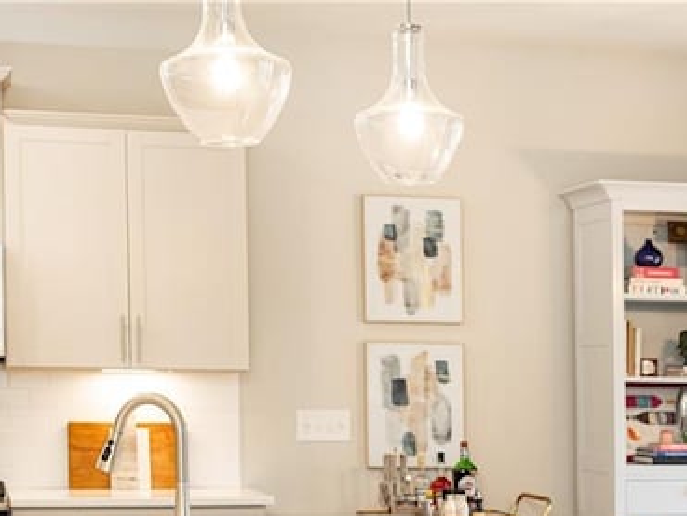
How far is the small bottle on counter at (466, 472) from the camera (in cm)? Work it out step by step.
Endpoints: (466, 441), (463, 494)
True size ≈ 22.3 cm
Size in the image = √((466 - 463)² + (494 - 441)²) = 53 px
Focal length ≈ 1450 px
Depth = focal length × true size / size in the image = 1450 × 22.3 / 53 = 610.1 cm
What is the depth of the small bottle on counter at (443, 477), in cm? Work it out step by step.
Endpoints: (445, 453), (435, 498)
True size ≈ 19.8 cm
Size in the image = √((445 - 435)² + (498 - 453)²) = 46 px
Depth = focal length × true size / size in the image = 1450 × 19.8 / 46 = 624.1 cm
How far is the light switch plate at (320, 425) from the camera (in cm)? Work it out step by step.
Endpoints: (295, 425), (352, 425)
True size ≈ 23.8 cm
Size in the image = 352 - 295 = 57 px
Depth = focal length × true size / size in the image = 1450 × 23.8 / 57 = 605.4 cm
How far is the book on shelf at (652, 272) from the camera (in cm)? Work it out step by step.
Endpoints: (631, 271), (679, 273)
True size ≈ 20.7 cm
Size in the image = √((679 - 631)² + (273 - 271)²) = 48 px
Depth = focal length × true size / size in the image = 1450 × 20.7 / 48 = 625.3 cm
